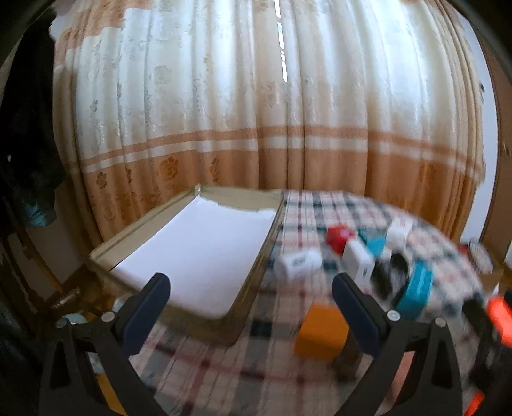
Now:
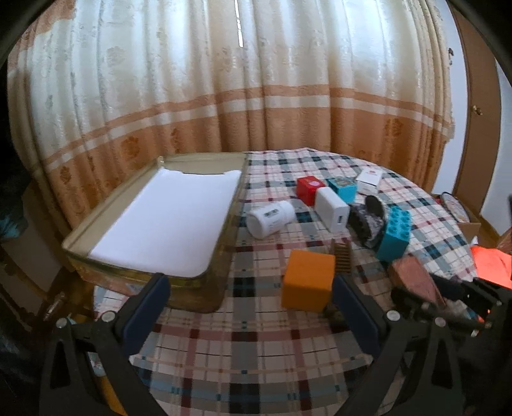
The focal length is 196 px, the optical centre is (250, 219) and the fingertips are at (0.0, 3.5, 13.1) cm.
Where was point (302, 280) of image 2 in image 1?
[317, 335]
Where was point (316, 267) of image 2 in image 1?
[332, 322]
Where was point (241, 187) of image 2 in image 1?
[274, 228]
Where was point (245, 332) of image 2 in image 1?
[254, 371]
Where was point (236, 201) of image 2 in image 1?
[267, 242]
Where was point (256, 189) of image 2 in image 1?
[288, 231]
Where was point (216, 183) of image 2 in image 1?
[250, 221]
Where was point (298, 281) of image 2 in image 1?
[313, 335]
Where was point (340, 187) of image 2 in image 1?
[369, 239]
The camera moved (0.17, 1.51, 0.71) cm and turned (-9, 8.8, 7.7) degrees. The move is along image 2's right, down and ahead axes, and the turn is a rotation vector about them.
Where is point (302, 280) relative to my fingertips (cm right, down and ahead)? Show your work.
Match in image 1: (317, 335)
Lens distortion: too large to triangulate
Depth by eye ~ 14.0 cm
Right of the camera ~ 4.0 cm
Down from the camera ~ 4.7 cm
Offset = (right, down, depth) - fingertips = (4.0, 4.7, 14.0) - (0.0, 3.5, 13.1) = (4.0, 1.2, 0.9) cm
Between the fingers? maybe
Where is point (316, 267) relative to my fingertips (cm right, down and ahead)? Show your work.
Match in image 1: (332, 322)
Lens distortion: too large to triangulate
Depth by eye ~ 14.9 cm
Right of the camera ~ 5.3 cm
Down from the camera ~ 3.9 cm
Offset = (right, down, depth) - fingertips = (5.3, 3.9, 14.9) - (0.0, 3.5, 13.1) = (5.3, 0.4, 1.8) cm
Between the fingers? no
